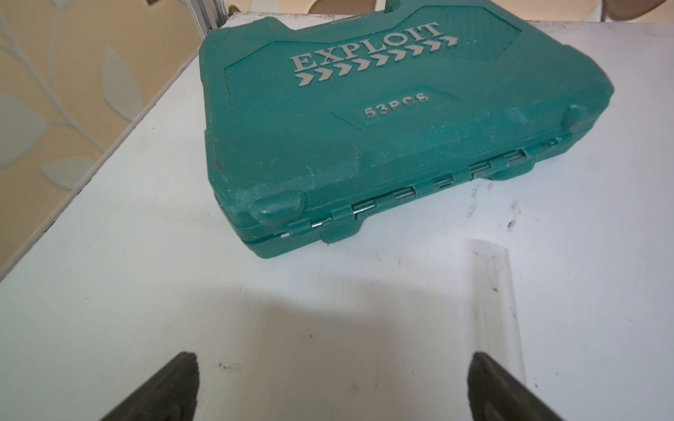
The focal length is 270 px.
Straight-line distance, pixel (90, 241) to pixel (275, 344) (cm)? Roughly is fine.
15 centimeters or so.
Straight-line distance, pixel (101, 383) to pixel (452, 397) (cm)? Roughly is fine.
18 centimeters or so.
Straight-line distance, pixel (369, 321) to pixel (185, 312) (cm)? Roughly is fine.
10 centimeters or so.
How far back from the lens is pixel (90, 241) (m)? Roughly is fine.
The depth is 0.19 meters.
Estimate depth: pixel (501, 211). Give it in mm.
Maybe 176 millimeters.
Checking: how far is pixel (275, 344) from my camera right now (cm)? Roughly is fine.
It's roughly 14 centimeters from the lens.
